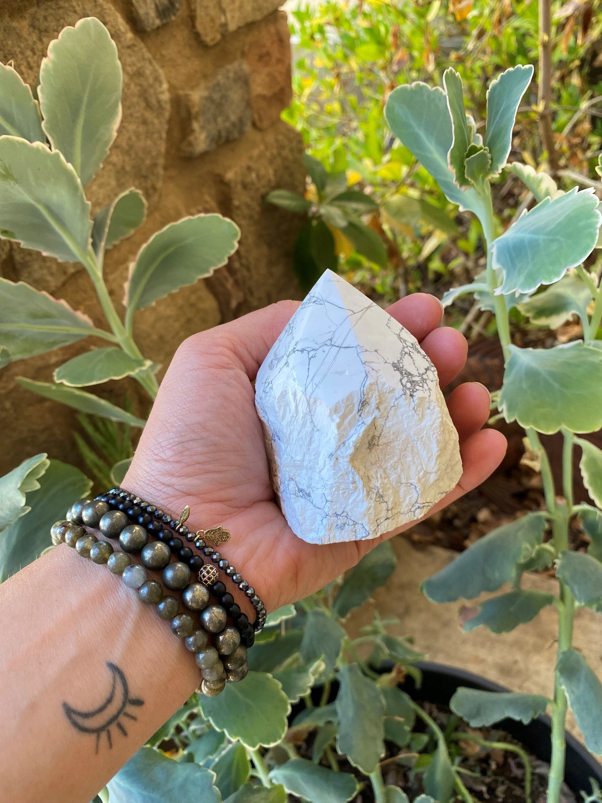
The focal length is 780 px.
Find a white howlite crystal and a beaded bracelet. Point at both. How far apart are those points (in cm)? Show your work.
White howlite crystal: pixel (354, 420), depth ≈ 24.4 cm
Beaded bracelet: pixel (153, 591), depth ≈ 23.3 cm
Difference across the image ≈ 7.9 cm
Depth difference = 24.4 - 23.3 = 1.1 cm
Distance = √(difference across the image² + depth difference²) = √(7.9² + 1.1²) = 8.0 cm
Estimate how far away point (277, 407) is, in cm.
25.8
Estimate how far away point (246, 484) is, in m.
0.280
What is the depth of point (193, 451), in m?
0.264
